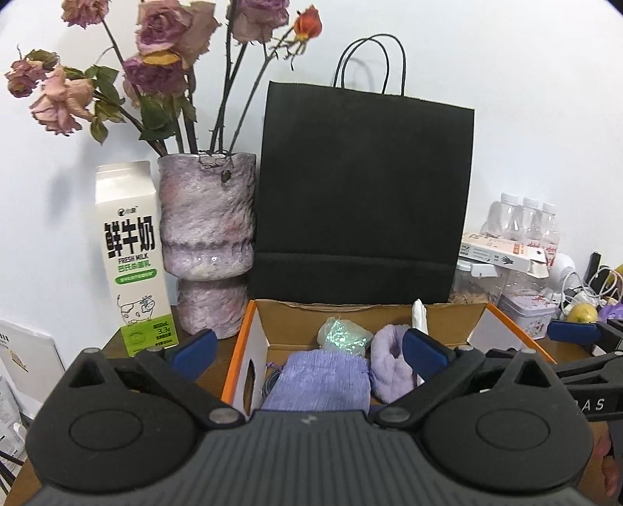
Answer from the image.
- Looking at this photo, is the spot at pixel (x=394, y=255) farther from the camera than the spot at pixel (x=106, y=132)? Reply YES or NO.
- YES
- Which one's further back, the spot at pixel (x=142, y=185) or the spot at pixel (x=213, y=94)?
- the spot at pixel (x=213, y=94)
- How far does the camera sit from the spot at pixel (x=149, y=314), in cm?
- 30.9 cm
